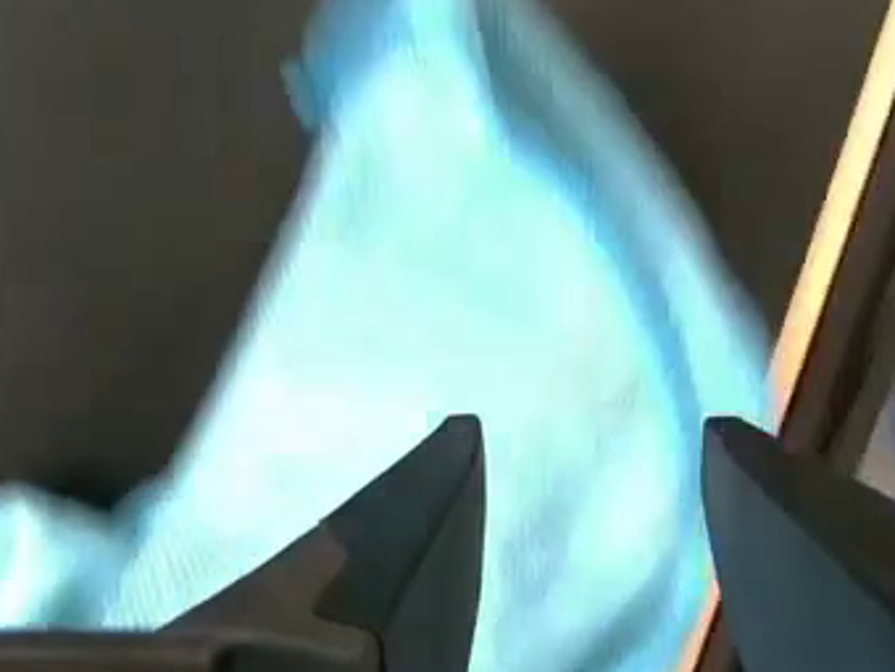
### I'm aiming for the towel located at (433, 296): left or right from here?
Left for the towel located at (433, 296).

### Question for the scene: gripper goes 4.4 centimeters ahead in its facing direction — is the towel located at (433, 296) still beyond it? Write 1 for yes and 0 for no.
1

